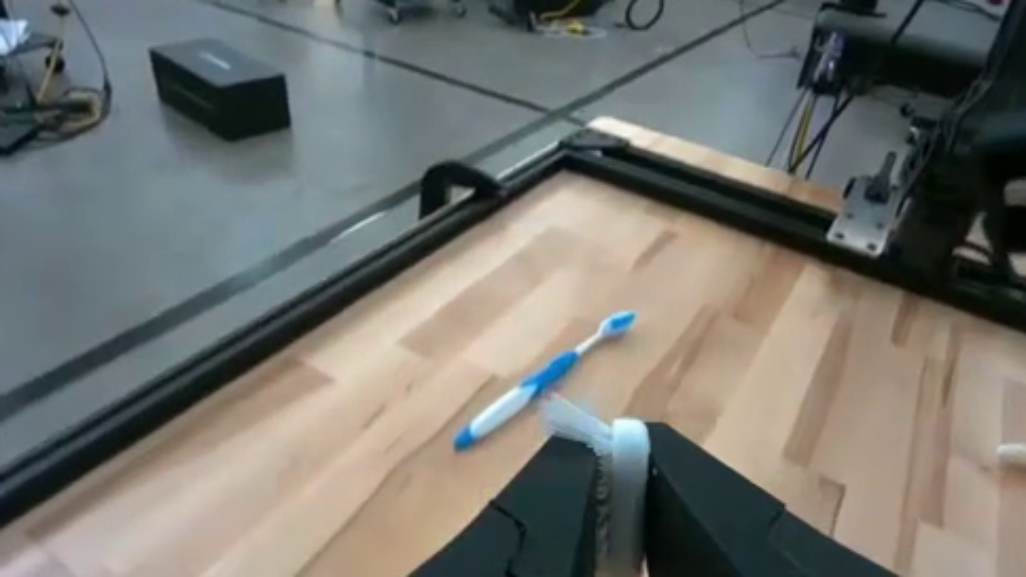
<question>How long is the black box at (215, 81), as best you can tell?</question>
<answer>Approximately 0.60 metres</answer>
